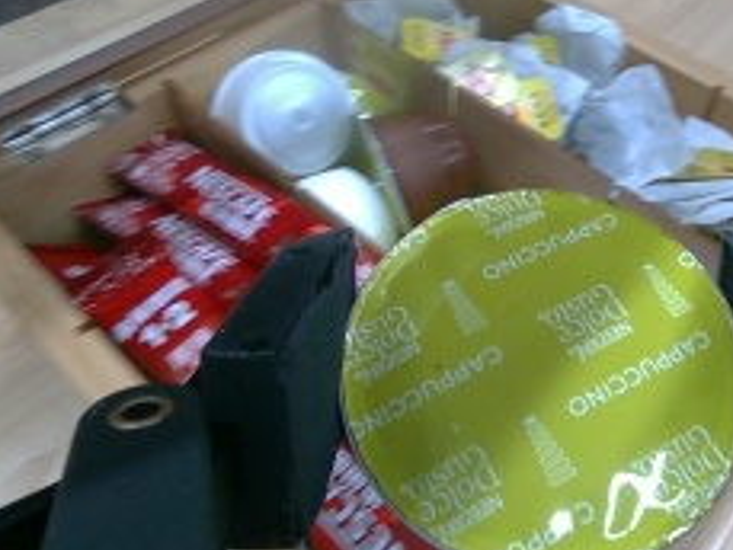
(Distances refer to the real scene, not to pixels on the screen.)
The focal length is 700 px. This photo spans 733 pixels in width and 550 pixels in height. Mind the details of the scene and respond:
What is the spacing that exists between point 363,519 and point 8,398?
0.164m

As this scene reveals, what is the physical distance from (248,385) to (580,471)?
3.6 centimetres

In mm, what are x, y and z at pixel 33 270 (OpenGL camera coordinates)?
(-88, 2, -201)

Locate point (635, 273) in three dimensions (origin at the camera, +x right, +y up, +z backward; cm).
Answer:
(3.3, 0.0, -8.2)

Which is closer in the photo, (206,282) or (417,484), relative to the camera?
(417,484)

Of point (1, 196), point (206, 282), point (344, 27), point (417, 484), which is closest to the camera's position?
point (417, 484)

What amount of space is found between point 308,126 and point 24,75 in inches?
3.29

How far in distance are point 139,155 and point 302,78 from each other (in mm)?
61

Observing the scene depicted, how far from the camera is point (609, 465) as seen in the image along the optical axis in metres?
0.072

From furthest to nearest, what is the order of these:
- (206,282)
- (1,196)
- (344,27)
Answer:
(344,27)
(1,196)
(206,282)

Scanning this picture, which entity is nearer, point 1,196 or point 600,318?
point 600,318

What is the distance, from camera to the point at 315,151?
9.60 inches

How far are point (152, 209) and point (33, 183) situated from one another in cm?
3.6

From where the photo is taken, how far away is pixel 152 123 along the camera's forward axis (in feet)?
0.817

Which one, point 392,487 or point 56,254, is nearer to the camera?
point 392,487

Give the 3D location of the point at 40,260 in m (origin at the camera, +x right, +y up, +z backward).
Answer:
(-0.097, 0.005, -0.226)

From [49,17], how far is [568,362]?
0.205 metres

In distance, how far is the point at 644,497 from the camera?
7.0 cm

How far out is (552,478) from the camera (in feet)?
0.237

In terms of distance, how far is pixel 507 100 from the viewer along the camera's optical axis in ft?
0.847

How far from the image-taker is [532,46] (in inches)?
10.69

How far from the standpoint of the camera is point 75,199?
24.5cm

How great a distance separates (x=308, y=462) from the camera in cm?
8.0
